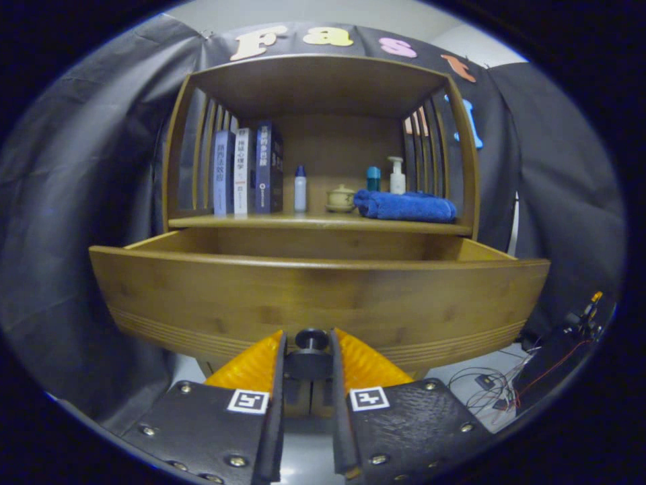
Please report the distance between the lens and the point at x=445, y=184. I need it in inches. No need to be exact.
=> 16 inches
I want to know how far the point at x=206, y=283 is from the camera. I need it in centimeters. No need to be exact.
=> 13 centimeters
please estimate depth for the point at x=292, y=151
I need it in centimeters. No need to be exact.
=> 63 centimeters
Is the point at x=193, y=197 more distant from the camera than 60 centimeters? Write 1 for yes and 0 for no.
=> 0
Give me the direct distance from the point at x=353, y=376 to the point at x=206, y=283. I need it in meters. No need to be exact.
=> 0.12 meters
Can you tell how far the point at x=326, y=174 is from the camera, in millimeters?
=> 643 millimeters
